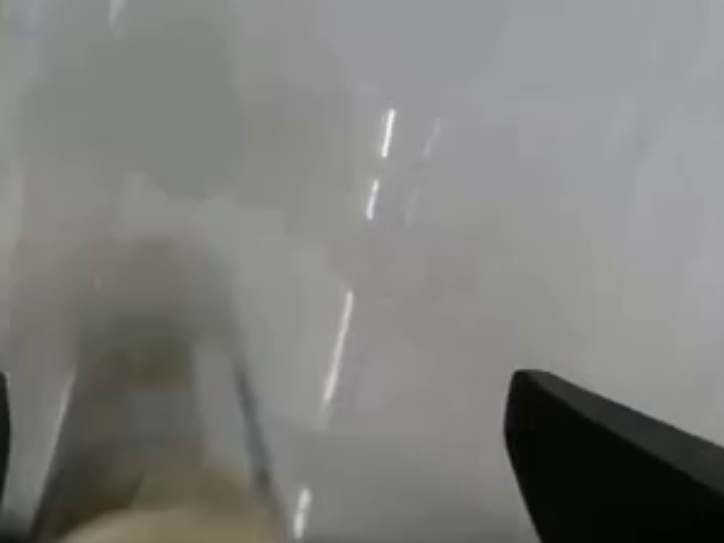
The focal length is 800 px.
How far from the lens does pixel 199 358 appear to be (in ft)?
0.835

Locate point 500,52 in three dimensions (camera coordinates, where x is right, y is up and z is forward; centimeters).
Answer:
(4.0, 6.6, 25.4)

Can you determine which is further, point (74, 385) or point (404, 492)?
point (404, 492)

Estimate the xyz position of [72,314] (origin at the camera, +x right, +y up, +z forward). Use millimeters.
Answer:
(-95, -14, 248)

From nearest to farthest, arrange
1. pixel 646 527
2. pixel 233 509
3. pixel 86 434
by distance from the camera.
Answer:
pixel 646 527 < pixel 233 509 < pixel 86 434

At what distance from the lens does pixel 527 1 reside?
0.823ft

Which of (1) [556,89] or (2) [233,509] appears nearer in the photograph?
(2) [233,509]

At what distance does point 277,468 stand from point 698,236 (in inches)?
6.30

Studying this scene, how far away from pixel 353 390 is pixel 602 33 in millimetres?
137

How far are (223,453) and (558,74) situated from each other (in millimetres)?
156

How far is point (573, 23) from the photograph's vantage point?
0.256m

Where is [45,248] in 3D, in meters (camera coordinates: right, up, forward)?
(-0.101, 0.008, 0.240)

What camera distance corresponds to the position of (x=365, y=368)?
0.275m

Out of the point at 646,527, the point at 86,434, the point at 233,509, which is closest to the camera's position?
the point at 646,527

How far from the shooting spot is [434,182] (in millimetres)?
261

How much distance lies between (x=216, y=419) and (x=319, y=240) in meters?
0.077

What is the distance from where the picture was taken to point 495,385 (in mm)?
286

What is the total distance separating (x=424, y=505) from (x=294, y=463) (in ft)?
0.167

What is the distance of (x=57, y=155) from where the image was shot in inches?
9.18

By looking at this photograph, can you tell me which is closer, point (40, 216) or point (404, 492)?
point (40, 216)

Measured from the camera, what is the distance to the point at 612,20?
258 mm

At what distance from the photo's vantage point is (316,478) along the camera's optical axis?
0.929ft
